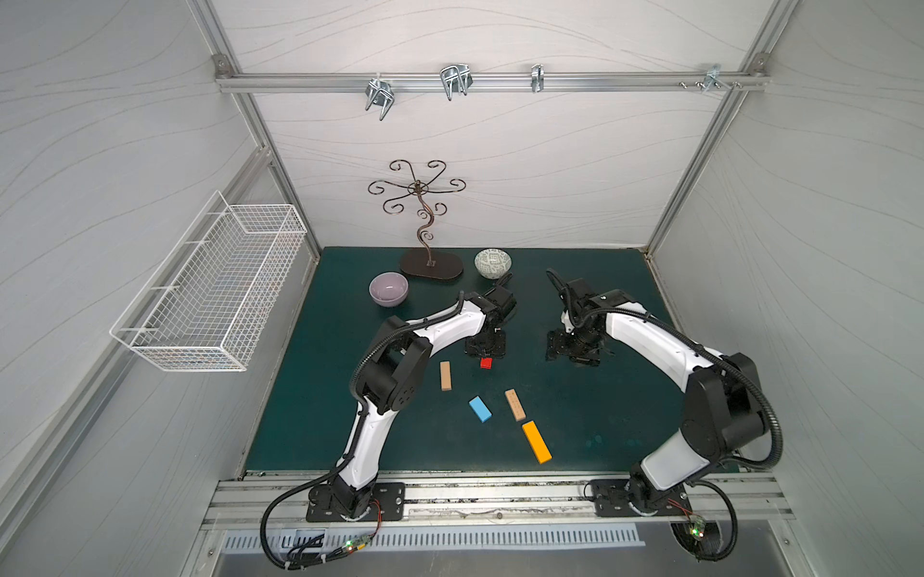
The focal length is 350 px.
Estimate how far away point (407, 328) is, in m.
0.57
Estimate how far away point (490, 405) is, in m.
0.89
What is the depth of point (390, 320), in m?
0.58
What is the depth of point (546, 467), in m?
0.80
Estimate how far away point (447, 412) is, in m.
0.88
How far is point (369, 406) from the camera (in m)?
0.57
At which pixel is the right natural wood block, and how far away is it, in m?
(519, 414), 0.864 m
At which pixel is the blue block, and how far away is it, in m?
(481, 410), 0.872 m
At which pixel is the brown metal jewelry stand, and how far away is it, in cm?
(444, 265), 117.9 cm
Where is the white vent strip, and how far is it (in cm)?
(383, 538), 71.2 cm
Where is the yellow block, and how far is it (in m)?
(542, 454), 0.808 m
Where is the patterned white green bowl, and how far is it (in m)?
(492, 263), 1.189 m
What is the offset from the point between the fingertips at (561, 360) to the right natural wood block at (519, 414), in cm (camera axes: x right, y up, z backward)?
-10.8, -12.9, 1.5
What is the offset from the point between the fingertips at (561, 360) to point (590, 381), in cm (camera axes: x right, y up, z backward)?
8.4, -6.3, -3.4
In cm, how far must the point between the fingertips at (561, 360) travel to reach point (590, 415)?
15.6
